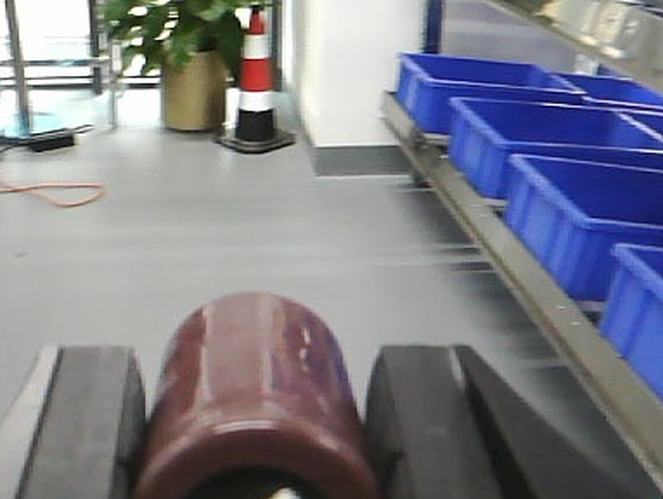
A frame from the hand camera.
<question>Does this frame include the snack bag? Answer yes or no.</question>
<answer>No</answer>
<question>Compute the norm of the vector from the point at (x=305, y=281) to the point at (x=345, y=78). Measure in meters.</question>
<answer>Close to 0.70 metres.</answer>
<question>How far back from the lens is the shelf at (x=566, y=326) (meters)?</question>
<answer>The shelf at (x=566, y=326) sits about 1.49 metres away.</answer>
